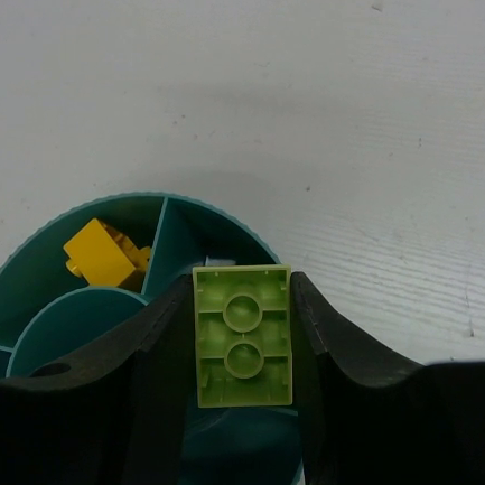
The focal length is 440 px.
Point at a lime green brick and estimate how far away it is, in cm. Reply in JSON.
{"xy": [243, 354], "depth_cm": 14.8}
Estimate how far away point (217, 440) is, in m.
0.22
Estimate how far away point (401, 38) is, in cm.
30.0
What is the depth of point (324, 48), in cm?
30.7
